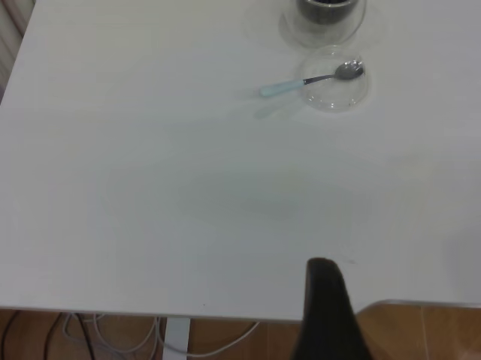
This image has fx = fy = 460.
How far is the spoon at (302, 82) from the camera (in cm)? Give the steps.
Actual size ≈ 13.1 cm
Opposite edges: (260, 93), (363, 67)
Apparent size = sqrt((363 - 260)^2 + (93 - 67)^2) = 106 px
Depth = focal length * actual size / apparent size = 460 * 13.1 / 106 = 56.8 cm
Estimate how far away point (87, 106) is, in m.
0.557
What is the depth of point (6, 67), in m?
0.621
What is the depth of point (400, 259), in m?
0.472
